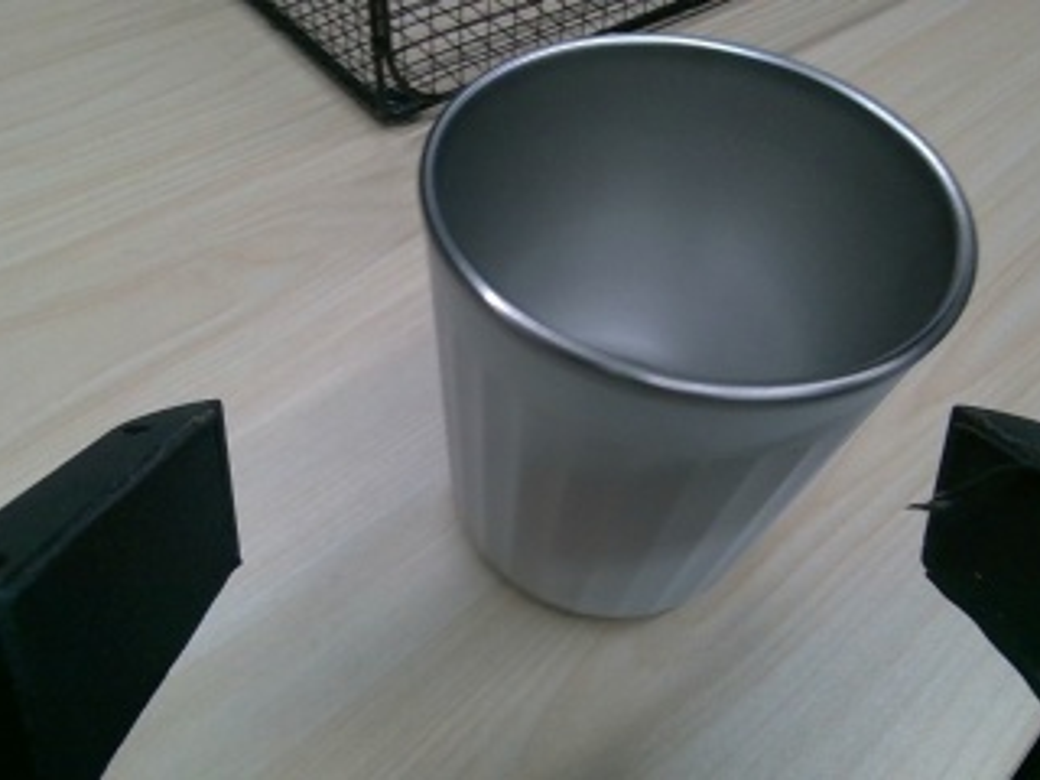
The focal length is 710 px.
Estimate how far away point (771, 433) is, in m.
0.097
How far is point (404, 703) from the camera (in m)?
0.157
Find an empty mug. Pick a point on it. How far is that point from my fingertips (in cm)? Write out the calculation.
Where the fingertips would meet: pixel (580, 430), depth ~ 11.2 cm
Empty mug: pixel (690, 326), depth ~ 17.7 cm
Forward = object depth - fingertip depth = 17.7 - 11.2 = 6.5 cm
Right of the fingertips ~ 3.4 cm
Down from the fingertips ~ -2.2 cm
Total distance = sqrt(forward**2 + right**2 + down**2) = sqrt(6.5**2 + 3.4**2 + (-2.2)**2) = 7.7 cm
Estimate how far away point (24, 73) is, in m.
0.294
